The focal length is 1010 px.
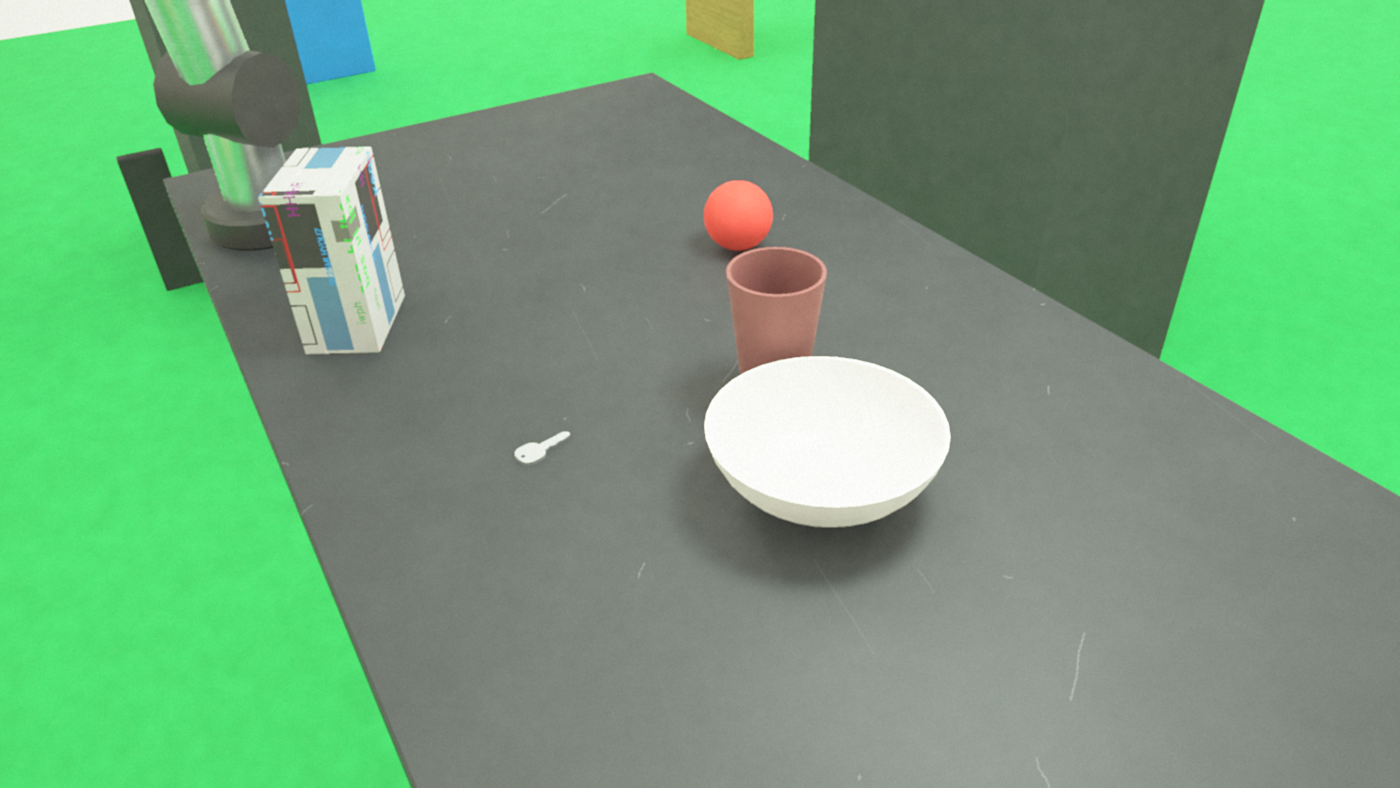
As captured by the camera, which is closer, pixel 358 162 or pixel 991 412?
pixel 991 412

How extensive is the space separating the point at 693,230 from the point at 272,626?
3.296 feet

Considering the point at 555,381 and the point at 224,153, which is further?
the point at 224,153

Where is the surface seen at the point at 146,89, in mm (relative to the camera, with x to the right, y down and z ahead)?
(-2018, -1110, 3693)

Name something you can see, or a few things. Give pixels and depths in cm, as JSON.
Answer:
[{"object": "bowl", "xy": [826, 439], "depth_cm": 79.4}, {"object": "box", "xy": [334, 249], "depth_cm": 85.8}]

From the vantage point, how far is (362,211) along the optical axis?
883 millimetres

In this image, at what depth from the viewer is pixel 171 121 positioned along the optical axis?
1.038 metres

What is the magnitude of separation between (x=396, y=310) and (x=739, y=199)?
35.3cm

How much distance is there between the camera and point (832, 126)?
210.1 cm

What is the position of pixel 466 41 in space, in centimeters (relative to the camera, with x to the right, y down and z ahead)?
(-93.8, -141.5, 406.8)

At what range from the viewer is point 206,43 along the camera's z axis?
3.199 ft

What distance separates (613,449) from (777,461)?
0.427 feet

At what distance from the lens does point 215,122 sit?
1.012 meters

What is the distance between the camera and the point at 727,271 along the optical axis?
80.1 centimetres

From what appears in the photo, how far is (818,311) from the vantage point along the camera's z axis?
2.640 ft

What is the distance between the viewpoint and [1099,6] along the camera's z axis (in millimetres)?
1487

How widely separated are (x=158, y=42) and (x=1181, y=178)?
1.996 meters

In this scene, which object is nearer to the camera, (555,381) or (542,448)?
(542,448)
